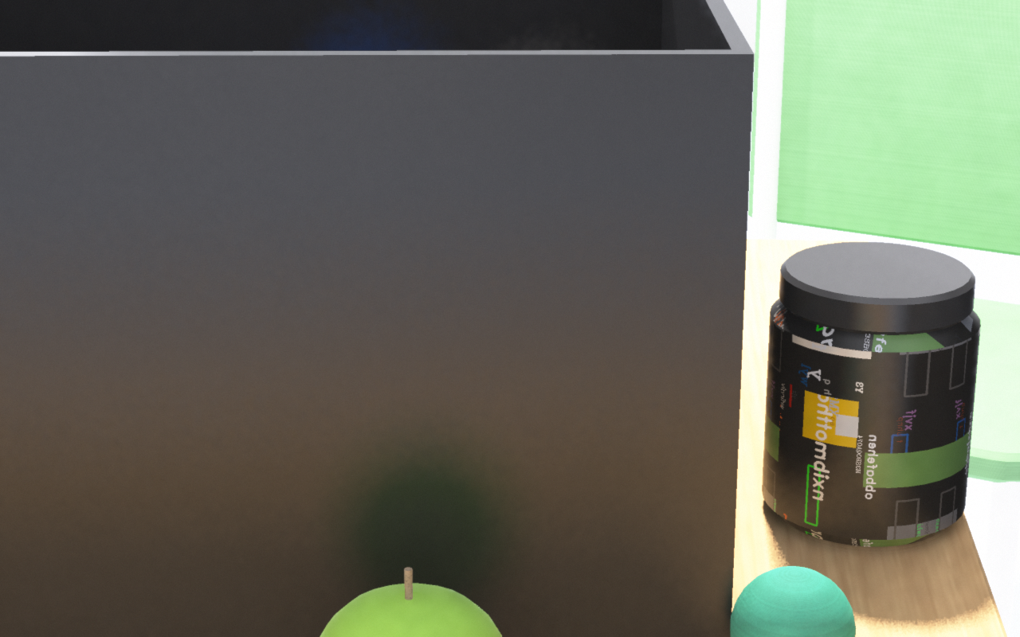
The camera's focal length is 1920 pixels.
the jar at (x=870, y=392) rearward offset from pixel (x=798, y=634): 10.0 cm
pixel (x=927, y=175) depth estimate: 207.2 cm
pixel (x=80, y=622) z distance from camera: 66.8 cm
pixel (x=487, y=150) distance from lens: 61.1 cm
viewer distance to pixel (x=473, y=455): 64.6 cm
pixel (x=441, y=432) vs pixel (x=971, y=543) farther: pixel (x=971, y=543)
